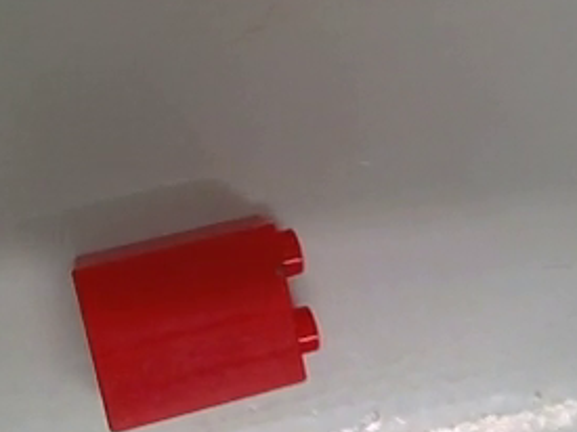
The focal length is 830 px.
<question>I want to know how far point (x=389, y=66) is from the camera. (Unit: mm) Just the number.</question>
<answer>172</answer>
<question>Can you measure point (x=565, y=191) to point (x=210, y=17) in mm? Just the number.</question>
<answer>87</answer>
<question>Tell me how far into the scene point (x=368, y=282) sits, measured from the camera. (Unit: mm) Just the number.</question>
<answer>177</answer>
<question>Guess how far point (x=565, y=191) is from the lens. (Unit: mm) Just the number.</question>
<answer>184</answer>
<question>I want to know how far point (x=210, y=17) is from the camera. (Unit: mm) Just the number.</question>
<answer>162</answer>
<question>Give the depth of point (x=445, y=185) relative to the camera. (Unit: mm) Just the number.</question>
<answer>178</answer>
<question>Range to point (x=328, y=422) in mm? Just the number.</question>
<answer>179</answer>
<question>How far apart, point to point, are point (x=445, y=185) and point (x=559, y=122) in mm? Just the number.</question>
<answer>30</answer>
